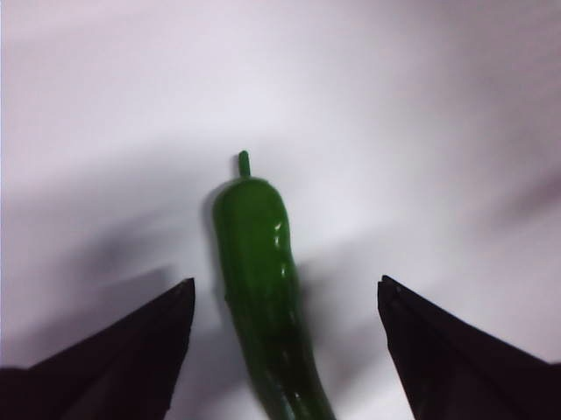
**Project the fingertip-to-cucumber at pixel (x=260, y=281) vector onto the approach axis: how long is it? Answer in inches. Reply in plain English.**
Approximately 1.1in.

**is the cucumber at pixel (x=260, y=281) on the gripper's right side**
No

